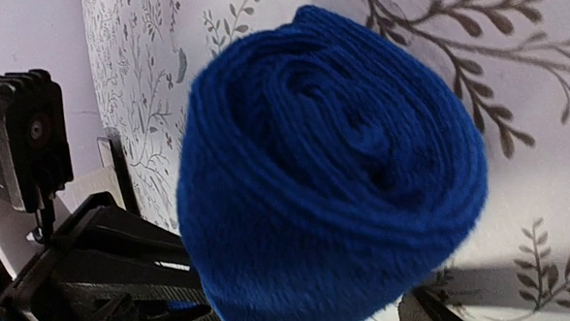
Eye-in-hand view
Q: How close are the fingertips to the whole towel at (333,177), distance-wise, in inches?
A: 2.1
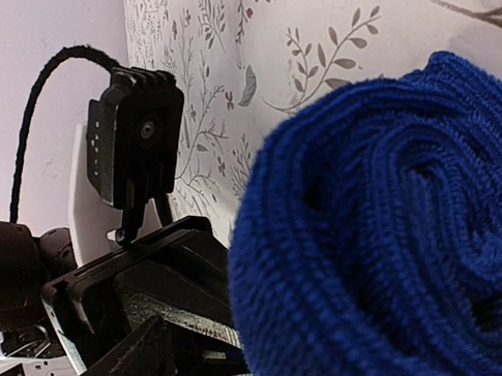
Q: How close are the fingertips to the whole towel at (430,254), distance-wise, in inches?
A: 2.0
